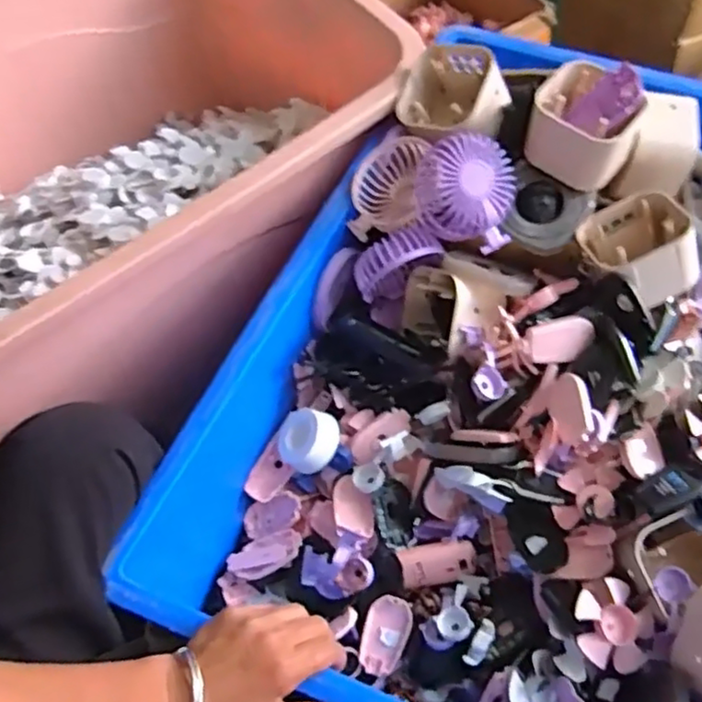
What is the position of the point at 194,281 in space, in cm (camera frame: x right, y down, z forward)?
(-15.3, -6.5, 69.1)

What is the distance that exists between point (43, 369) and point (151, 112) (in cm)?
55.5

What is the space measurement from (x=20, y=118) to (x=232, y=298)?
0.459 metres

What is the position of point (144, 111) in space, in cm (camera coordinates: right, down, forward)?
(-29.0, -33.7, 103.5)

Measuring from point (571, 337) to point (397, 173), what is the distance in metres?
0.246

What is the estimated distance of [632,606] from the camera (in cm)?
49.1

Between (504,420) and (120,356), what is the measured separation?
1.247 ft

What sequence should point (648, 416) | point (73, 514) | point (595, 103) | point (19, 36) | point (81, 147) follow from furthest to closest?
1. point (81, 147)
2. point (19, 36)
3. point (595, 103)
4. point (648, 416)
5. point (73, 514)

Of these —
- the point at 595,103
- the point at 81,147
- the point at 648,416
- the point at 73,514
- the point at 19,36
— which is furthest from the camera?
the point at 81,147

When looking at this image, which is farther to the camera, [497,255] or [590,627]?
[497,255]

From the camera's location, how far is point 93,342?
635 millimetres

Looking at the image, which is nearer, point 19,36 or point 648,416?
point 648,416

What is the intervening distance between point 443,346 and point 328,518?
194 mm

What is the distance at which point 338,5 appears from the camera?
80.1 centimetres

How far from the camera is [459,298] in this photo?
1.967 feet

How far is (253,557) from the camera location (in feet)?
2.017

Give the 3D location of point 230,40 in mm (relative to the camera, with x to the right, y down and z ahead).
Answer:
(-157, -416, 977)

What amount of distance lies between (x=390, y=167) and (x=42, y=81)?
1.816 ft

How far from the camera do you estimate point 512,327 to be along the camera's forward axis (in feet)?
1.905

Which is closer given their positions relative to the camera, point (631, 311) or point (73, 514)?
point (73, 514)

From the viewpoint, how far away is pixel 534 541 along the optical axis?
55.4cm

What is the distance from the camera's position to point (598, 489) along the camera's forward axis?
0.540m

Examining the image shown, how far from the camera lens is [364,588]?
55.7cm
